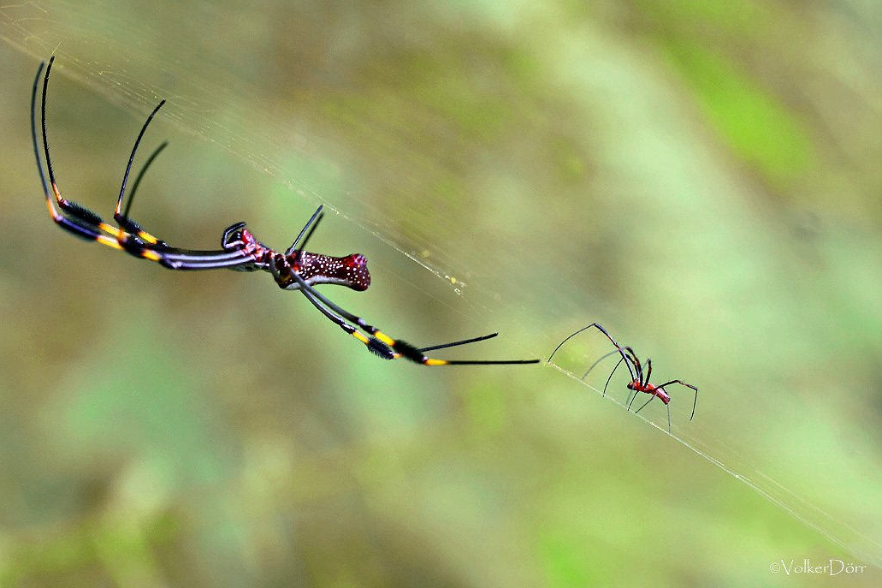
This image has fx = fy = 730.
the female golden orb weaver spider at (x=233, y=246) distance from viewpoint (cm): 14.0
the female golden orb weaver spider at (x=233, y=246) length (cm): 10.2
